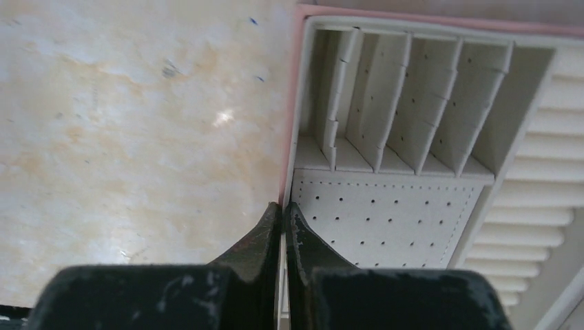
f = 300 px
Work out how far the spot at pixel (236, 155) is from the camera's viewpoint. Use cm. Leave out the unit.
22.0
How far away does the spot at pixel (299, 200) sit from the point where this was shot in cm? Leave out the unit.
14.9
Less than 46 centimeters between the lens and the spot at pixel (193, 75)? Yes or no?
yes
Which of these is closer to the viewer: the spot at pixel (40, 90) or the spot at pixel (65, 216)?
spot at pixel (40, 90)
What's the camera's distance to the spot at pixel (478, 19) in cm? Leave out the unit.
17.5
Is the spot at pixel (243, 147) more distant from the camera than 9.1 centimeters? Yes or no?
yes
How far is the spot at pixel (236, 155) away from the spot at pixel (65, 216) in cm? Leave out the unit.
15.8
